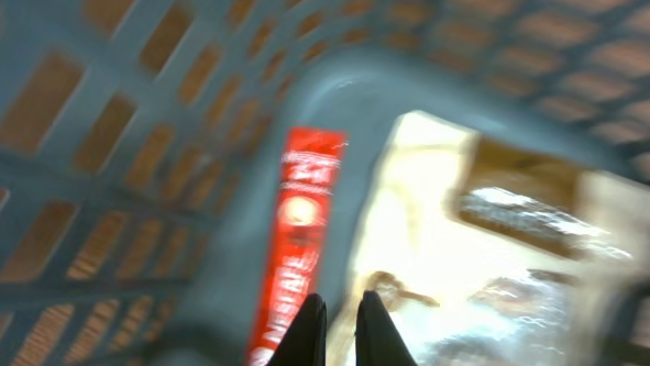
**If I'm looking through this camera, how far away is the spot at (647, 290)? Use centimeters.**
19 cm

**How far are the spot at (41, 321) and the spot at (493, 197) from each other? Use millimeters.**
214 mm

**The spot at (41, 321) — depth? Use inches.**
5 in

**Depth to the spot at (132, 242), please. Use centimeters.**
14 cm

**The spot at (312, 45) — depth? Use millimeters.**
196 mm

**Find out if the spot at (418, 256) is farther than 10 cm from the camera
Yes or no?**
yes

